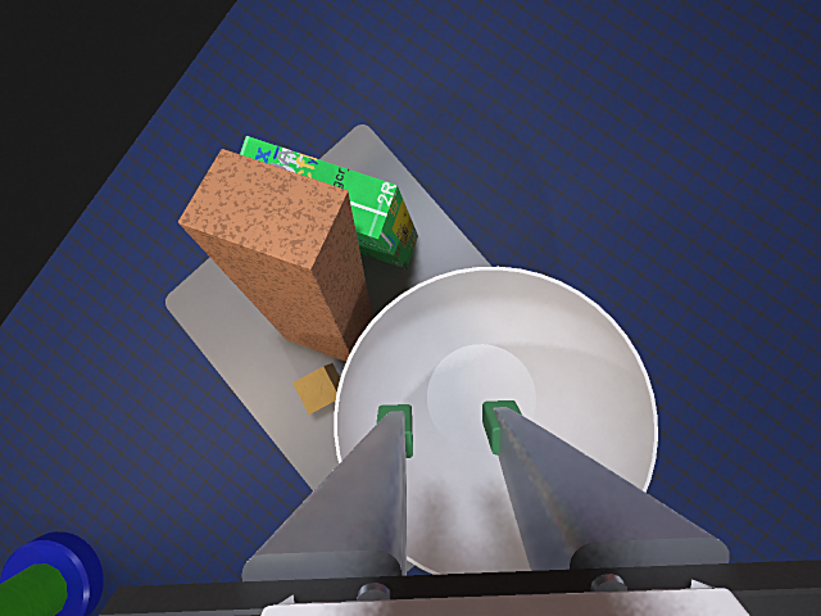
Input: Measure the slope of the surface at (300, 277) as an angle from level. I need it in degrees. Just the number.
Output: 72
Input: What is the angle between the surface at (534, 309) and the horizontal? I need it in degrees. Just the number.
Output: 61
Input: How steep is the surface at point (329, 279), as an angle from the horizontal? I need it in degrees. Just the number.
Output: 90
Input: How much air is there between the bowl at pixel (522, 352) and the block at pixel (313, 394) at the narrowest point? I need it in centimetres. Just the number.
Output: 3.8
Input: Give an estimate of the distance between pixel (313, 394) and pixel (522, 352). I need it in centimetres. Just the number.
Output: 18.3
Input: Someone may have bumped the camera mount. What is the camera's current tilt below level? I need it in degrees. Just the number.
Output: 85
